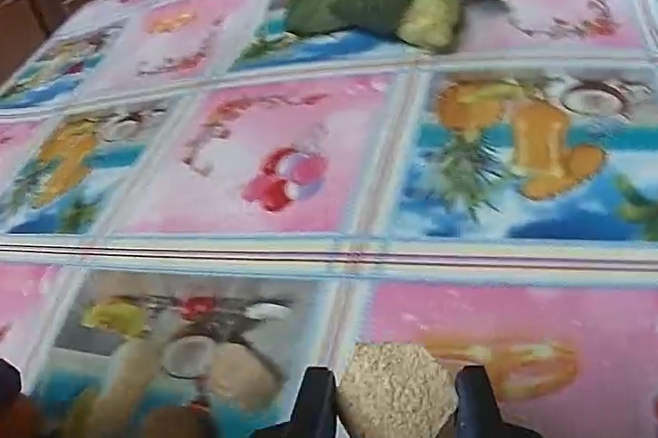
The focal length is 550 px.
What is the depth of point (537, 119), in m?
0.25
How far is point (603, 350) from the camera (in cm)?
16.8
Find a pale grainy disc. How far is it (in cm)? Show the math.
Pixel: (395, 392)
Endpoints: (344, 373), (445, 424)
Size in the image = √((445 - 344)² + (424 - 373)²) = 113 px
Physical size ≈ 2.5 cm
Depth = focal length × physical size / size in the image = 550 × 2.5 / 113 = 12.2 cm
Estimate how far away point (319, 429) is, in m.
0.10
